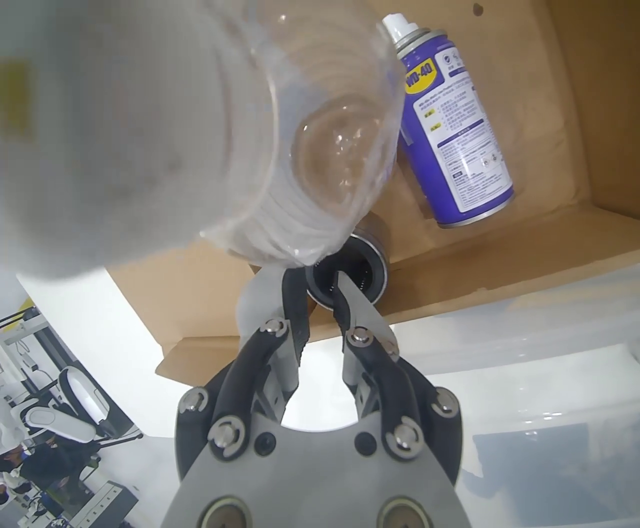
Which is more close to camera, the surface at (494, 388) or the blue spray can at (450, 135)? blue spray can at (450, 135)
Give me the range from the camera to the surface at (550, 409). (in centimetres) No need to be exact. 21
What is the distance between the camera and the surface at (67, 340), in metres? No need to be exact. 0.45
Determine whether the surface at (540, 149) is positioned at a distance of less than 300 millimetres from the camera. Yes.
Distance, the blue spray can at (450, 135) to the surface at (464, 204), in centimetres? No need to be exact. 4
